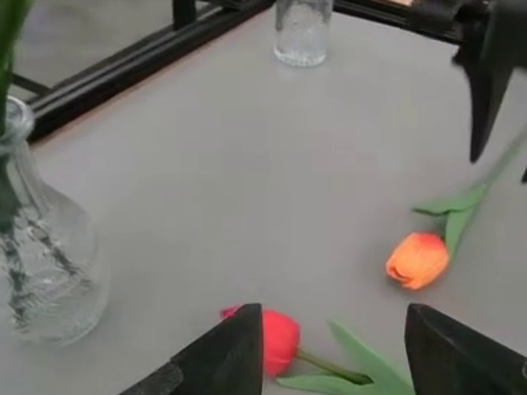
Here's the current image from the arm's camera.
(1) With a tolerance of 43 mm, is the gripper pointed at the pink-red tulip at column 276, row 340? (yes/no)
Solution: No
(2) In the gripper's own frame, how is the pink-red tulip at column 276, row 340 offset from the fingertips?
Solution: Left: 20 mm / down: 77 mm / forward: 119 mm
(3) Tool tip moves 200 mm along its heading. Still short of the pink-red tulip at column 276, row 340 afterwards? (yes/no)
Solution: No
